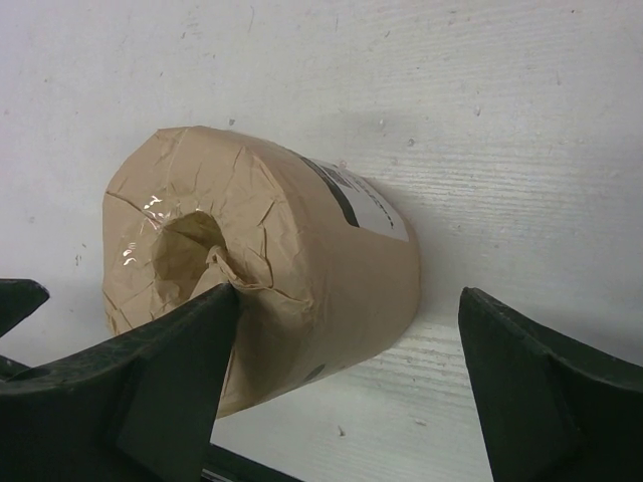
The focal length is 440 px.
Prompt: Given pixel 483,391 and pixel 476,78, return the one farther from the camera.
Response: pixel 476,78

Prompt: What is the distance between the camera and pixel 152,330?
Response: 10.3 centimetres

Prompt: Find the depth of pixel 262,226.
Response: 14.3 centimetres

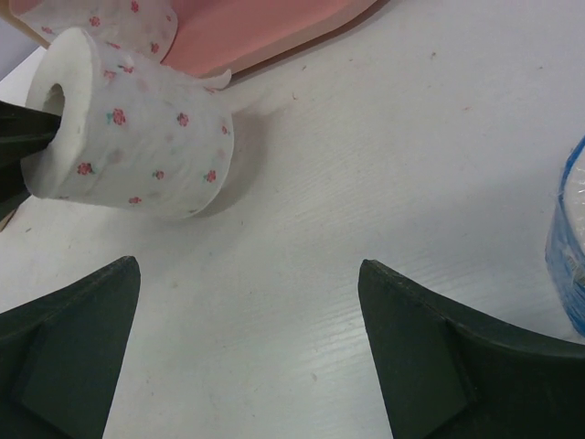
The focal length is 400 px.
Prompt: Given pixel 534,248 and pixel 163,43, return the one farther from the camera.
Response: pixel 163,43

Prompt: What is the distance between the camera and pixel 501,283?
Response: 23.1 centimetres

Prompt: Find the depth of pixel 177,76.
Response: 27.3 centimetres

